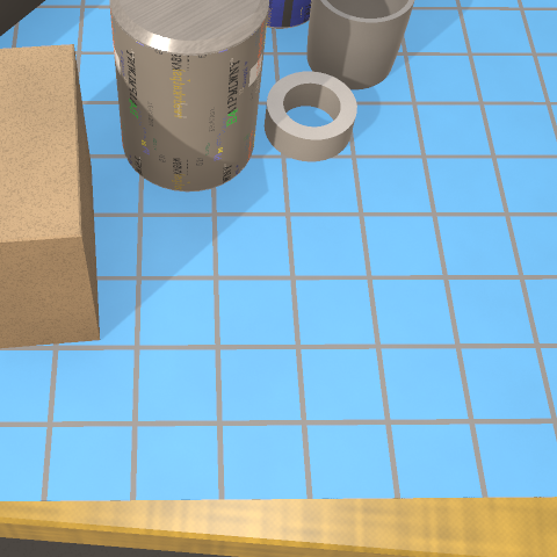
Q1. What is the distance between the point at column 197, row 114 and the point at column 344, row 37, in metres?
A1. 0.116

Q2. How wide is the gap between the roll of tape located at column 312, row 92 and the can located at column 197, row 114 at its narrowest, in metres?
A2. 0.008

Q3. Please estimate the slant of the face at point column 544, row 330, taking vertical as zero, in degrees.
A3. 90

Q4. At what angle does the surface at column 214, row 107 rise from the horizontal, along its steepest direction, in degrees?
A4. 90

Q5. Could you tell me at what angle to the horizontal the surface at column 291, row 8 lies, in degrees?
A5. 90

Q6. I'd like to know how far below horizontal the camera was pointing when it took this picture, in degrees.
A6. 59

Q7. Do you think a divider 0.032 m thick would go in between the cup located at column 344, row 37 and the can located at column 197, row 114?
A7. yes

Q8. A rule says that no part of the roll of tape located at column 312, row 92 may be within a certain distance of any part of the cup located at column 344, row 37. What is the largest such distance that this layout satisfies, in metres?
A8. 0.010

